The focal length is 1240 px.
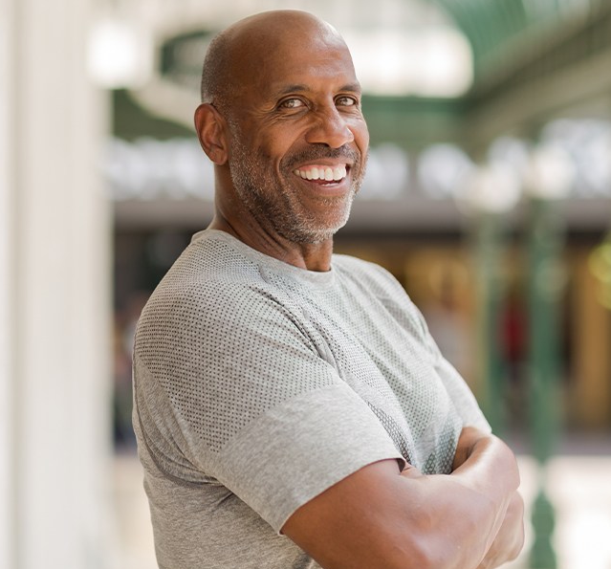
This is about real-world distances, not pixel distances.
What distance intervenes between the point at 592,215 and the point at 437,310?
124 inches

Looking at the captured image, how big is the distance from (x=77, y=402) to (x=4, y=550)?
348cm

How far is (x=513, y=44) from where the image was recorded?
11008 mm

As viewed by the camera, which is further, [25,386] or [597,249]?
[597,249]

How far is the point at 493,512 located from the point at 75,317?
5693 millimetres

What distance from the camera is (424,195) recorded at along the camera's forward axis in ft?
64.1

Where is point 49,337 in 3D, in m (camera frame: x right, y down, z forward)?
(-1.16, 0.24, 5.61)

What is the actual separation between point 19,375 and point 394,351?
3111 millimetres

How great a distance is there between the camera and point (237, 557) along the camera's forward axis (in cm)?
167

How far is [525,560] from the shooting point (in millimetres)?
10414

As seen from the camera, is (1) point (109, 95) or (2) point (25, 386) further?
(1) point (109, 95)

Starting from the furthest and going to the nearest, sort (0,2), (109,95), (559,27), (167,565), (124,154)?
(124,154)
(109,95)
(559,27)
(0,2)
(167,565)

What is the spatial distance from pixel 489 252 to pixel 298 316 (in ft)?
40.8

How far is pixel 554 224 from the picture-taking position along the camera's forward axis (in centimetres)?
1107

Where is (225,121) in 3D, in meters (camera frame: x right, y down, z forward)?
(-0.11, -0.23, 1.74)

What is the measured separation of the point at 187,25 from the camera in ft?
35.7

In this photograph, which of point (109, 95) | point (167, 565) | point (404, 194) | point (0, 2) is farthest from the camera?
point (404, 194)

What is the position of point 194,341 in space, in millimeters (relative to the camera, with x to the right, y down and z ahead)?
(-142, 73, 1581)

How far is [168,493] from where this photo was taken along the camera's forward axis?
1693 millimetres

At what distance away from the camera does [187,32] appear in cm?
1031

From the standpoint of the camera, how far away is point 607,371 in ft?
70.3

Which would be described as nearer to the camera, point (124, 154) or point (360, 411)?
point (360, 411)

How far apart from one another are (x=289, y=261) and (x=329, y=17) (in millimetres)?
12660
